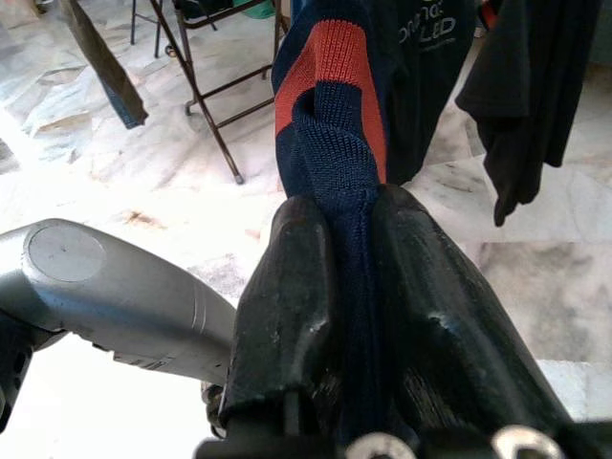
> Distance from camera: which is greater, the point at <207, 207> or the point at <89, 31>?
point at <207, 207>
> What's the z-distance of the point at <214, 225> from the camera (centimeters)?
107
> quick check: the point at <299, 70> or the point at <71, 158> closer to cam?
point at <299, 70>
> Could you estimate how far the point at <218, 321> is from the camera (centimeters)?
35
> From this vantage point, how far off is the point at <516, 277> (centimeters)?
85
